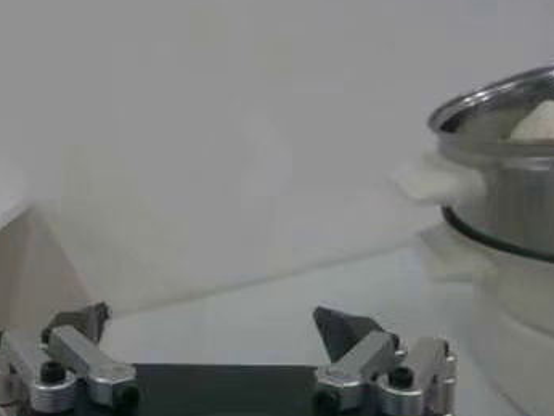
Depth estimate for point (285, 73), please. In inches, please. Answer in a sentence.
Point (285, 73) appears at a camera distance of 26.8 inches.
Camera-to-point (42, 53) range, in inches? Answer in a sentence.
The distance between the lens and point (42, 53) is 26.0 inches.
how far is point (395, 286) from point (113, 100) in real life
In inches, please. Answer in a sentence.
The straight-line distance between point (113, 100) and point (395, 286) is 16.8 inches.
How far does the camera sit from point (113, 100), in inches? Answer in a sentence.
By my estimate, point (113, 100) is 26.8 inches from the camera.
What's the distance from my viewpoint to point (31, 113), in inches? Answer in a sentence.
The distance between the camera and point (31, 113) comes out to 26.8 inches.
